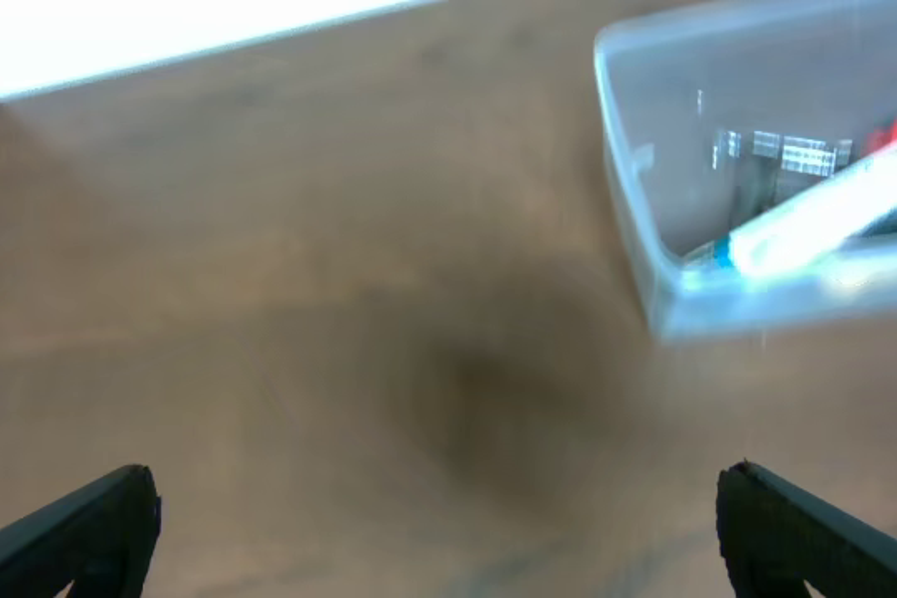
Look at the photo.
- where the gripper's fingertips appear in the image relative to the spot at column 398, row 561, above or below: above
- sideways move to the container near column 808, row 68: right: 24.5 cm
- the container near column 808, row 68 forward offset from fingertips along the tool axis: 32.9 cm
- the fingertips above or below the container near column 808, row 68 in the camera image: below
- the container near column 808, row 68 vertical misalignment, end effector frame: up: 5.3 cm
